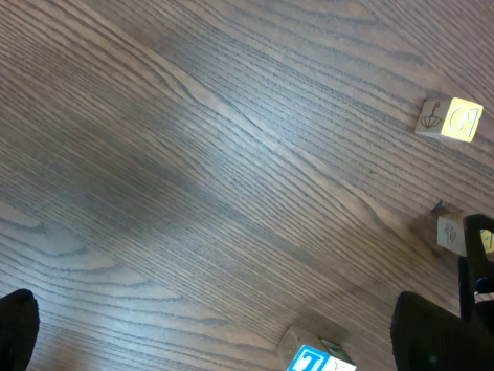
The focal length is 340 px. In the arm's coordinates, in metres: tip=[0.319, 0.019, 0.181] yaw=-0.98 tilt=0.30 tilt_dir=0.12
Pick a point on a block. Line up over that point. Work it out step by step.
Block: pixel (450, 115)
Spot straight below the gripper: (178, 187)
Offset right in the image ≈ 0.214 m
Offset up in the image ≈ 0.060 m
Image right, in the arm's axes = (cos(yaw), sin(yaw)) = (cos(-0.98), sin(-0.98)) = (0.557, -0.830)
Image up, in the arm's axes = (-sin(yaw), cos(yaw)) = (0.830, 0.557)
Move = offset right × image right + offset up × image up = 0.214 × (0.557, -0.830) + 0.060 × (0.830, 0.557) = (0.169, -0.144) m
Goal = tip + move = (0.319, 0.019) + (0.169, -0.144) = (0.488, -0.125) m
Distance to move = √(0.169² + (-0.144)²) = 0.222 m
Lined up before the move (within 0.02 m)? 0.222 ≥ 0.02, so no
